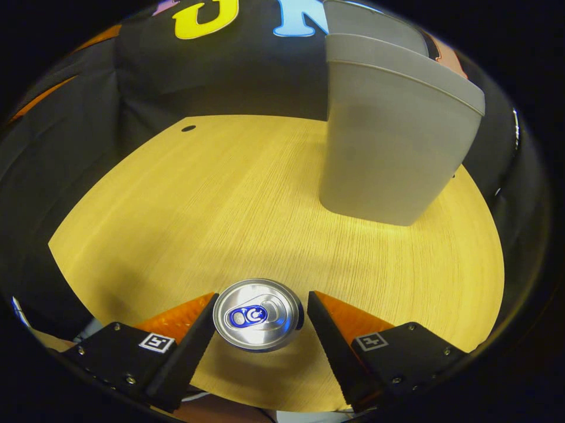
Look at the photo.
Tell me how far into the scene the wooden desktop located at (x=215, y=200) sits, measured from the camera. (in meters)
Approximately 0.319 meters.

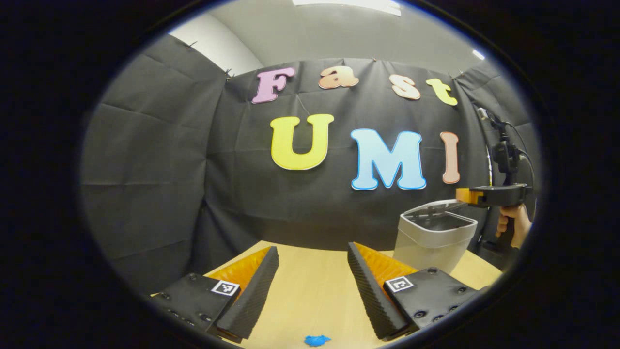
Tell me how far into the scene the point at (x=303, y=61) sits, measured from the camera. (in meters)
Approximately 0.869 meters.

